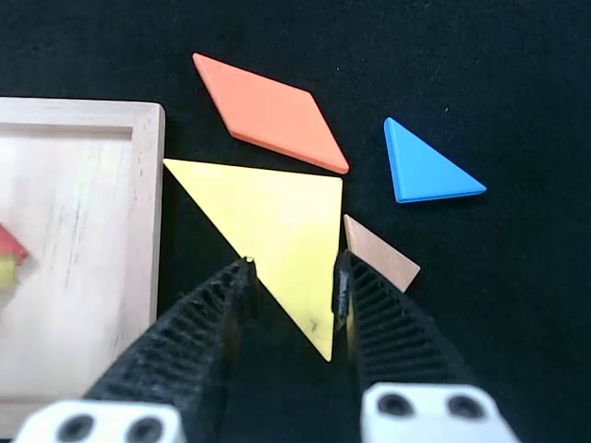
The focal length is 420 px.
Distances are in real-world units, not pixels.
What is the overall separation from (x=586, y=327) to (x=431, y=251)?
2.71 inches

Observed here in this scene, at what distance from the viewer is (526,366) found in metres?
0.16

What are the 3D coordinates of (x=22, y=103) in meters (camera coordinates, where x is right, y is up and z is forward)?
(-0.103, 0.043, 0.161)

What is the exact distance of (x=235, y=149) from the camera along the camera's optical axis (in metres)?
0.17

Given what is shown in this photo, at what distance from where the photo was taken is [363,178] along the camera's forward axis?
171 mm

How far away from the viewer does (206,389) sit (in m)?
0.09

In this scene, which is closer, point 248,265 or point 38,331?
point 248,265

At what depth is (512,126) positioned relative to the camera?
0.18 meters

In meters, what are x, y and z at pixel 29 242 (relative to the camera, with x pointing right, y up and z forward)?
(-0.098, -0.010, 0.158)

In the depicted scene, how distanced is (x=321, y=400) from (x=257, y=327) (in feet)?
0.12

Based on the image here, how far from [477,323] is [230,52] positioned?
0.15 meters

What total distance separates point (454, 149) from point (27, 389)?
0.614 ft

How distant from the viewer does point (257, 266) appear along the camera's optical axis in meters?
0.16

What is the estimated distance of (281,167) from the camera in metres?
0.17

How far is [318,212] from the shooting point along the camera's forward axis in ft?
0.53

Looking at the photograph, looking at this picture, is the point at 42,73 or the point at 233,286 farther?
the point at 42,73

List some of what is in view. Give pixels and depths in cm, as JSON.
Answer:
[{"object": "small blue triangle", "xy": [424, 170], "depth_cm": 16.4}, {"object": "orange parallelogram", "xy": [270, 113], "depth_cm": 16.7}, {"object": "large yellow triangle", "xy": [278, 226], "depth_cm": 15.9}]
